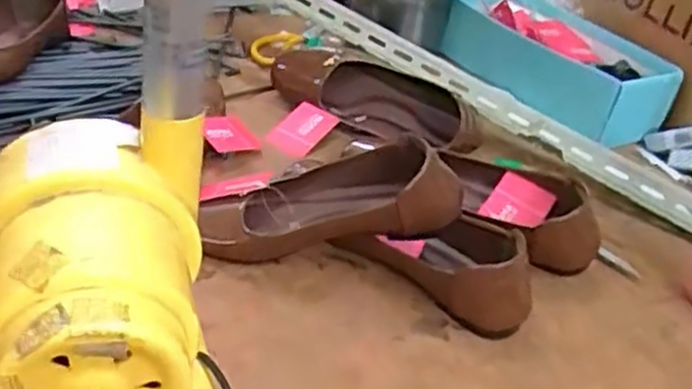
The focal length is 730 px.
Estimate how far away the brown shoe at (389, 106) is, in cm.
83.5
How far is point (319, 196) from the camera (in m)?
0.602
